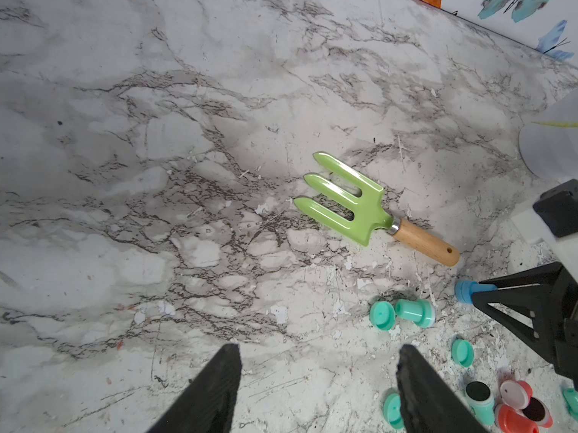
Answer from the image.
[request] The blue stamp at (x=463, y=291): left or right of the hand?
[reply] To bring the tool in line with the blue stamp at (x=463, y=291), nudge it right.
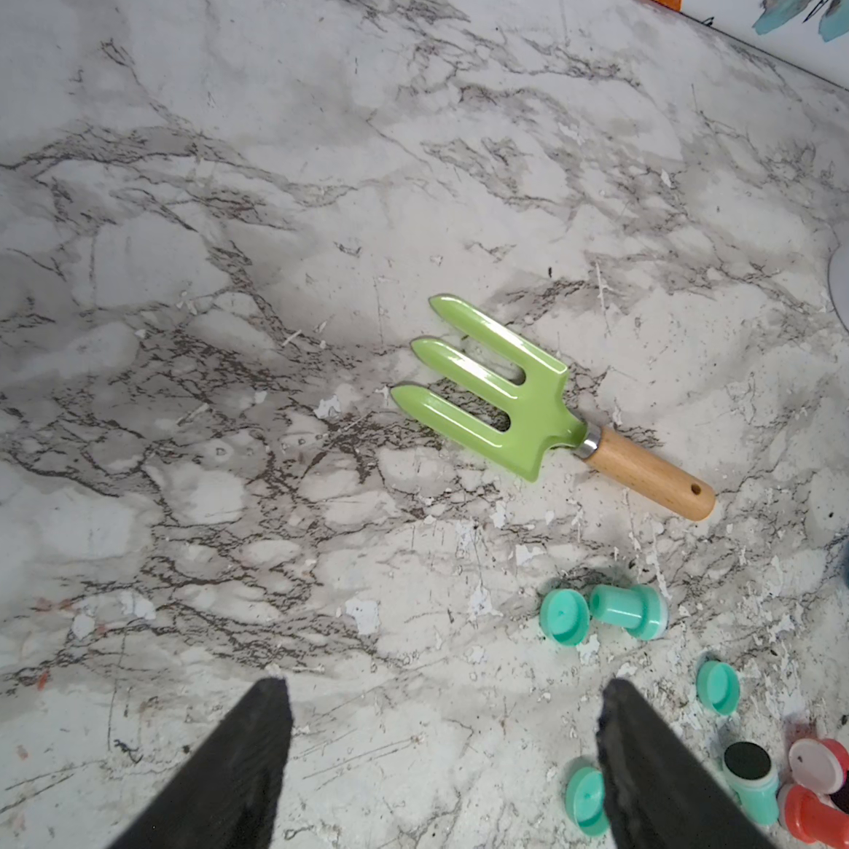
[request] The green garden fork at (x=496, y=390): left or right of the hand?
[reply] To bring the tool in line with the green garden fork at (x=496, y=390), nudge it right.
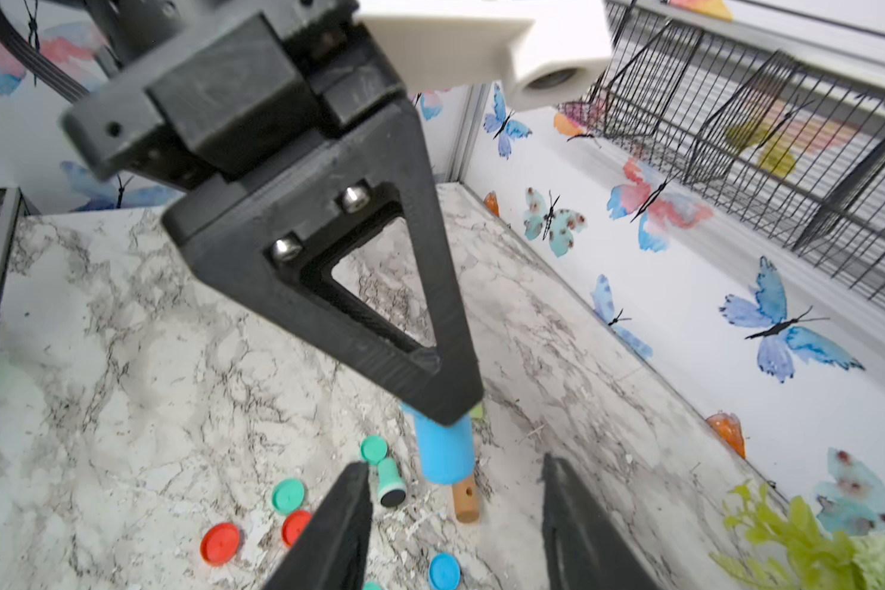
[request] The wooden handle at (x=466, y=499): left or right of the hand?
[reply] To bring the tool in line with the wooden handle at (x=466, y=499), nudge it right.
